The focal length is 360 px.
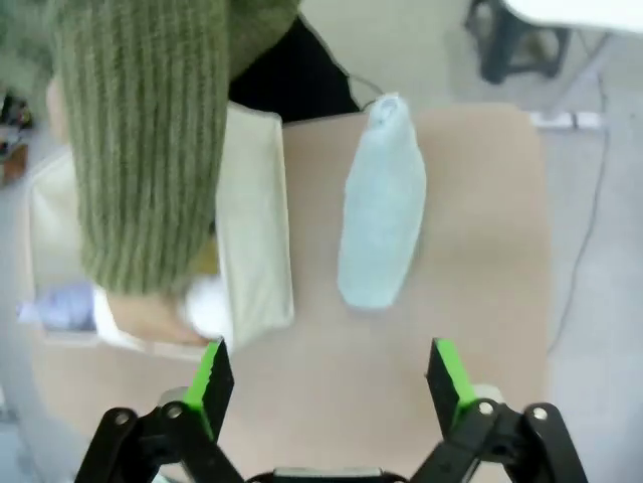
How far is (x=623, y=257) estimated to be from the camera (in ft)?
3.415

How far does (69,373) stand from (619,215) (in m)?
1.817

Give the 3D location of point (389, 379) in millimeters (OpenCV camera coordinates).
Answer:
(85, 163, 440)

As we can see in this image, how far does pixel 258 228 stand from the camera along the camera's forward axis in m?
0.404

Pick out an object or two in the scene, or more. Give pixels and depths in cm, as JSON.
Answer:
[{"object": "beige bin", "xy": [256, 231], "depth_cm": 40.1}, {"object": "pale teal cone towel", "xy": [381, 216], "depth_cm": 30.1}]

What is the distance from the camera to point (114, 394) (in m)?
0.631

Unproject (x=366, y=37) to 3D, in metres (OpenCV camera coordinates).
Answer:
(0.184, -0.895, 1.339)

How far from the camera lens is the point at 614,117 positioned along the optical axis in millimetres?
1019

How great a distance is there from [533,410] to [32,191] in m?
0.734

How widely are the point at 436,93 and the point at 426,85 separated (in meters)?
0.052

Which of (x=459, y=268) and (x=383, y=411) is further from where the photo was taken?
(x=383, y=411)

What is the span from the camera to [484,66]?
112.3 centimetres

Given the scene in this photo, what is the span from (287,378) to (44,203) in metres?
0.528

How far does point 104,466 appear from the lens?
7.0cm

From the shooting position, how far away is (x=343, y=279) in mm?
416

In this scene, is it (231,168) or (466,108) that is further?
(466,108)

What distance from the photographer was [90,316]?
0.497 metres
